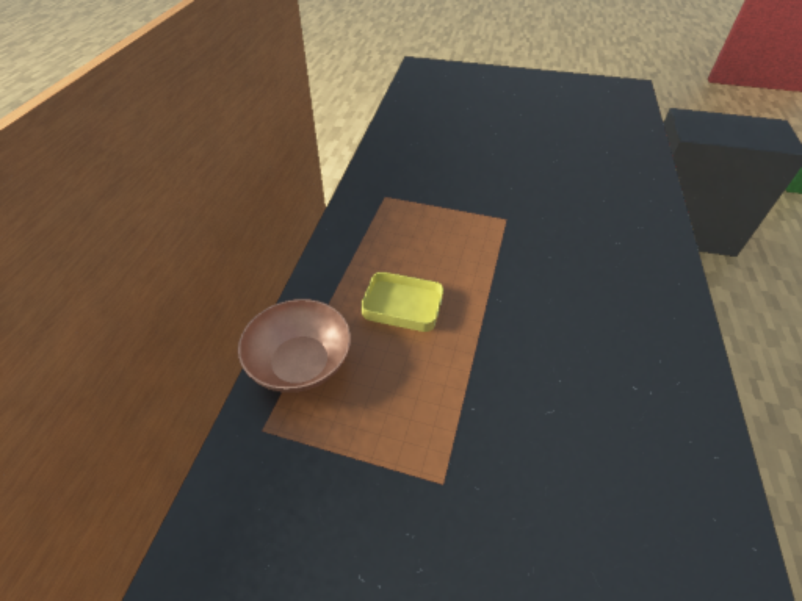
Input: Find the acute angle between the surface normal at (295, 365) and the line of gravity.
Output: 0 deg
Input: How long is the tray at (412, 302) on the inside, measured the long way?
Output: 11.3 centimeters
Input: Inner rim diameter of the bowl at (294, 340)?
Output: 14.6 centimeters
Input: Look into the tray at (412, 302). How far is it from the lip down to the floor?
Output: 1.9 centimeters
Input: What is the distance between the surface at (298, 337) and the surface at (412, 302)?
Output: 18.6 centimeters
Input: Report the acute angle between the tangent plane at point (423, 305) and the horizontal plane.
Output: 0 deg
